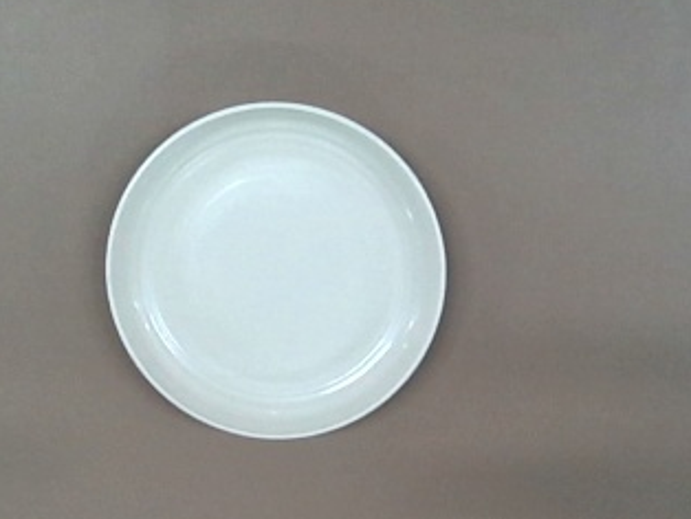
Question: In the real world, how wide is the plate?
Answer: Approximately 198 millimeters

